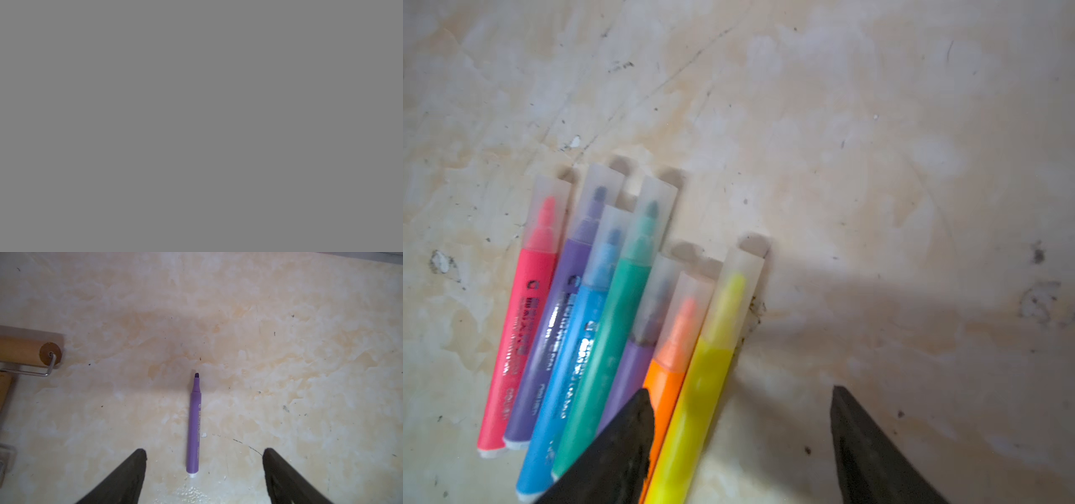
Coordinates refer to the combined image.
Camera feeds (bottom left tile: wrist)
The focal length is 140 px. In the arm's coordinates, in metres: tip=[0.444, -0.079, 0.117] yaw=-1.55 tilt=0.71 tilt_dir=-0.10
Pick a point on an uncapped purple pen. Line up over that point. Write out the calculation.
Uncapped purple pen: pixel (193, 426)
Spot straight below the gripper: (197, 435)
Error right in the image ≈ -0.005 m
Error up in the image ≈ 0.011 m
Image right, in the arm's axes = (cos(yaw), sin(yaw)) = (cos(-1.55), sin(-1.55)) = (0.021, -1.000)
Image up, in the arm's axes = (-sin(yaw), cos(yaw)) = (1.000, 0.021)
Move = error right × image right + error up × image up = -0.005 × (0.021, -1.000) + 0.011 × (1.000, 0.021) = (0.011, 0.005) m
Target = tip + move = (0.444, -0.079) + (0.011, 0.005) = (0.455, -0.074) m
Length of the move = √(0.011² + 0.005²) = 0.012 m
Lined up already (within 0.02 m)? 0.012 < 0.02, so yes
